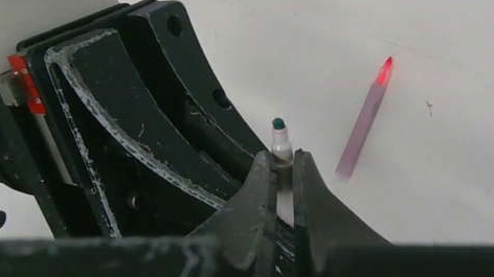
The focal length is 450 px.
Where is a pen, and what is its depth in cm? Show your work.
Pixel: (378, 88)
Edges: (340, 179), (391, 57)
Span in pixels = √((391 - 340)² + (179 - 57)²) = 132 px
Real span ≈ 10.3 cm
Depth = focal length · real span / span in pixels = 450 · 10.3 / 132 = 35.1 cm
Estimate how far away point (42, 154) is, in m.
0.152
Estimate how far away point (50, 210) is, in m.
0.156
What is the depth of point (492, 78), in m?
0.319
